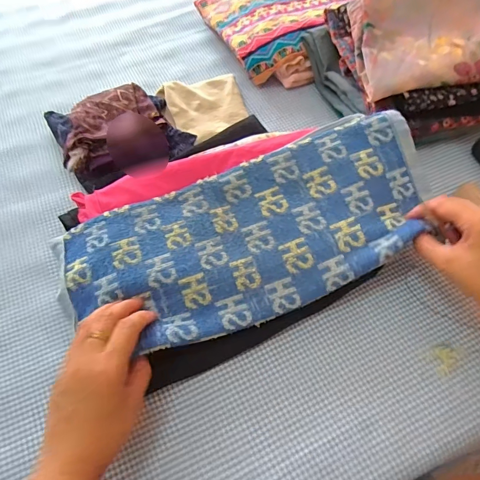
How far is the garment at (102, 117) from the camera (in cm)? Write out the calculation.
Opposite edges: (64, 166), (152, 100)
Actual size ≈ 15.6 cm
Apparent size = √((152 − 64)² + (166 − 100)²) = 110 px
Focal length ≈ 370 px
Depth = focal length × actual size / apparent size = 370 × 15.6 / 110 = 52.5 cm
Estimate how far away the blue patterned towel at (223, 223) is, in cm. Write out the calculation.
Opposite edges: (65, 300), (416, 164)
Actual size ≈ 40.2 cm
Apparent size = √((416 − 65)² + (300 − 164)²) = 376 px
Depth = focal length × actual size / apparent size = 370 × 40.2 / 376 = 39.6 cm
